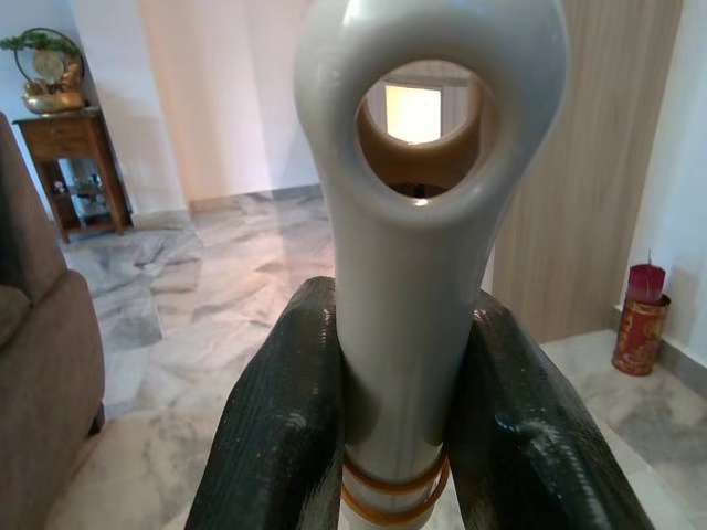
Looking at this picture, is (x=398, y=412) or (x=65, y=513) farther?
(x=65, y=513)

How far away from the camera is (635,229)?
1221 mm

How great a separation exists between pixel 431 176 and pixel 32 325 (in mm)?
962

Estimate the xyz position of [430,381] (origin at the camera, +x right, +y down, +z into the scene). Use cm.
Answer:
(1.1, 1.8, 6.8)

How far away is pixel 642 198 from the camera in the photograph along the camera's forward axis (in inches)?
46.72

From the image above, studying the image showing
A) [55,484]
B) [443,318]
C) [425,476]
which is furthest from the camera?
[55,484]

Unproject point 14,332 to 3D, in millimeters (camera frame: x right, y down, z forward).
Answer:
(-600, 120, 777)

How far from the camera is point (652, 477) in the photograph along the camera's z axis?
2.981ft

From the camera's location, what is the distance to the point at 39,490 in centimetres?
79.8

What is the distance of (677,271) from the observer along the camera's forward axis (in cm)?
111.5

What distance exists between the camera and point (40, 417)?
0.806m

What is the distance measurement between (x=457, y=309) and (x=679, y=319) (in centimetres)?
134.3

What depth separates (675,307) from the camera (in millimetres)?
1138

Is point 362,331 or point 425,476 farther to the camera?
point 425,476

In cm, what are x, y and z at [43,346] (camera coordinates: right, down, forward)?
(-58.2, 15.1, 82.3)

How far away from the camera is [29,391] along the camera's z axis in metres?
0.790

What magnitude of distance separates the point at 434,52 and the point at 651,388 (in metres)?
1.344

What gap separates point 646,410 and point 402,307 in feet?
4.150

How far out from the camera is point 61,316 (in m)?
0.882

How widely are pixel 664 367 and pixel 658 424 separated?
0.729ft

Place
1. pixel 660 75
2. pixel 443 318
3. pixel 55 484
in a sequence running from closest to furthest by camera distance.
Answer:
pixel 443 318
pixel 55 484
pixel 660 75

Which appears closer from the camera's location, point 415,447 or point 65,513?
point 415,447

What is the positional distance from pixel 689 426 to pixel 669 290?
33.2 centimetres
